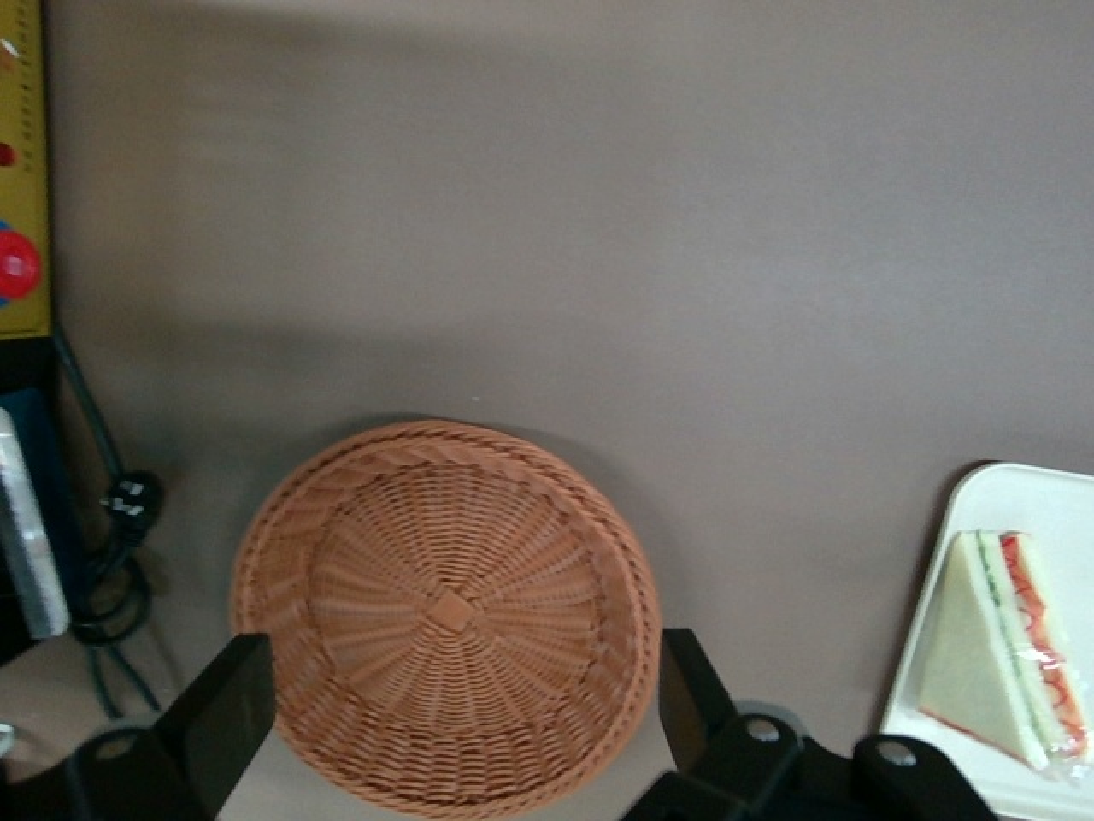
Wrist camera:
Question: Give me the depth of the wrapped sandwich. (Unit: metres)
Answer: approx. 0.406 m

